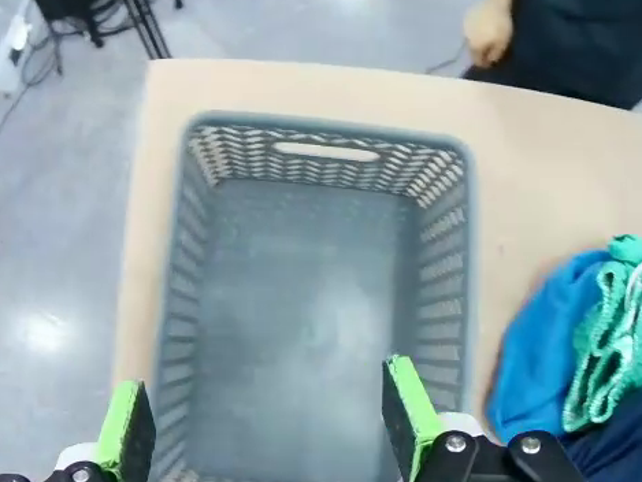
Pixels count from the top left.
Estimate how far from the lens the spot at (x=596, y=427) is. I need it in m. That's 0.410 meters.
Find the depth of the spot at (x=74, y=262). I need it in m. That's 1.283 meters.
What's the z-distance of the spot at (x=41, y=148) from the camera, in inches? I'd say 52.7 inches.
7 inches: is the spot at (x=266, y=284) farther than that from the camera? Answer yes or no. Yes
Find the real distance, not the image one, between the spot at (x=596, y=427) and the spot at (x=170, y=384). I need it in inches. roughly 15.6 inches
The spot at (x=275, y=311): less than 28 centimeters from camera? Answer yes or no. No
